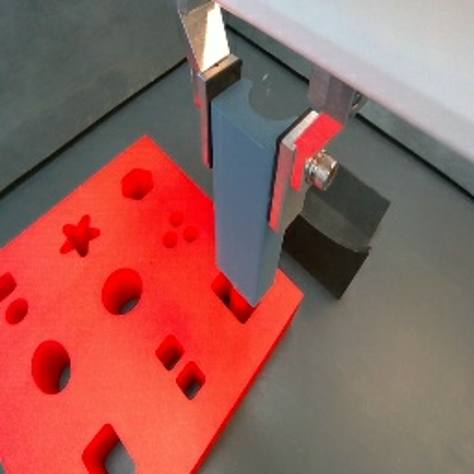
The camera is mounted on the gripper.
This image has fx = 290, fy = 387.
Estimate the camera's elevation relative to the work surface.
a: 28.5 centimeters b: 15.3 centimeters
a
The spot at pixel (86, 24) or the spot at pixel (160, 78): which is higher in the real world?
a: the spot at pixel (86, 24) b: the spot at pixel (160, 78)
a
